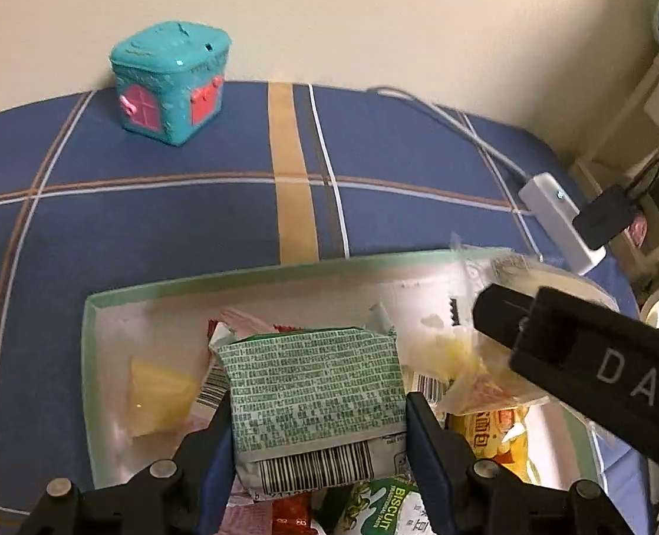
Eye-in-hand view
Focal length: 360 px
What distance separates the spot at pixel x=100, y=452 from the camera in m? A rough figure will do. 0.13 m
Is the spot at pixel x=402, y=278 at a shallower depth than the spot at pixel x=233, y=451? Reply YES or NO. NO
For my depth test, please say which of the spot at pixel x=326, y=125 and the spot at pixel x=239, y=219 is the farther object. The spot at pixel x=326, y=125
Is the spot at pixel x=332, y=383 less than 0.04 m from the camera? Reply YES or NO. NO
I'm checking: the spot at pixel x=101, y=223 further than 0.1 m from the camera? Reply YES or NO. YES
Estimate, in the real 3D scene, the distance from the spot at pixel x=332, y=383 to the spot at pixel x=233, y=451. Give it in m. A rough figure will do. 0.04 m
